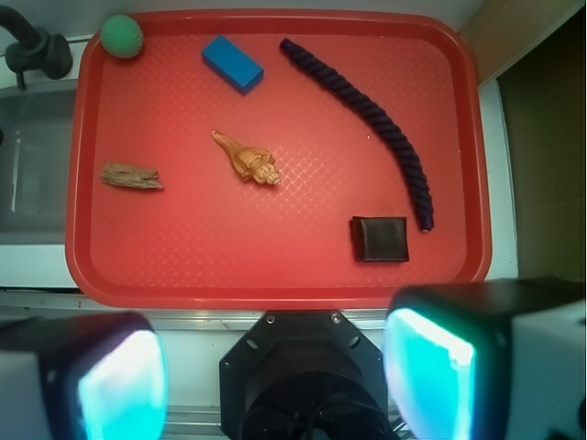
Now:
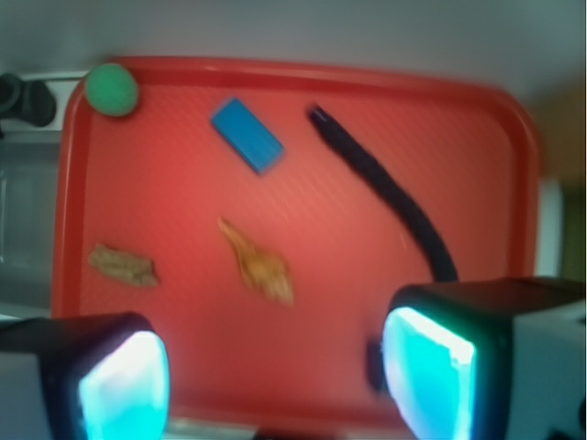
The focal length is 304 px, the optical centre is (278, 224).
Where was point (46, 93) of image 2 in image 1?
[66, 46]
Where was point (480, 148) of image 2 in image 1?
[422, 63]
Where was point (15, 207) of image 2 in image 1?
[33, 147]
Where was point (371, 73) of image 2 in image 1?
[326, 12]
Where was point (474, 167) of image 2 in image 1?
[420, 77]
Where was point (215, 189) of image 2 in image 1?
[209, 109]
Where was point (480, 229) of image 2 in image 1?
[433, 125]
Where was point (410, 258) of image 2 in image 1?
[378, 151]
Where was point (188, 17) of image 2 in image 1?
out of view
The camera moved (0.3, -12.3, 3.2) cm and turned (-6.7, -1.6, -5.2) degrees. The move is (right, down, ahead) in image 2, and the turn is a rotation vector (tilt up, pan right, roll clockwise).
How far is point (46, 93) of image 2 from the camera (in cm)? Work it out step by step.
In image 1: (66, 46)
Lens distortion: too large to triangulate
Depth by eye ≈ 23.0 cm
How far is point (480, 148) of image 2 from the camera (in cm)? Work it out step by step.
In image 1: (422, 63)
Lens distortion: too large to triangulate
Depth by eye ≈ 24.8 cm
